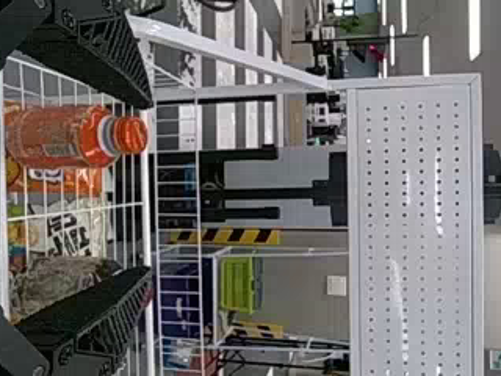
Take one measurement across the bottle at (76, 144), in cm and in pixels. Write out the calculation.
Actual size ~ 5.7 cm
Edge pixels: (75, 107), (77, 166)
Size in pixels = sqrt((77 - 75)**2 + (166 - 107)**2) = 59 px
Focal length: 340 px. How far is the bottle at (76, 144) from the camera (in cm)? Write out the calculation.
Distance = focal length * actual size / size in pixels = 340 * 5.7 / 59 = 32.8 cm
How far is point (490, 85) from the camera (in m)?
3.170
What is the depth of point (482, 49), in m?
3.384
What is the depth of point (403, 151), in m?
0.505
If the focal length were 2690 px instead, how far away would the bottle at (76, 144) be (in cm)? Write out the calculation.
Distance = focal length * actual size / size in pixels = 2690 * 5.7 / 59 = 259.9 cm
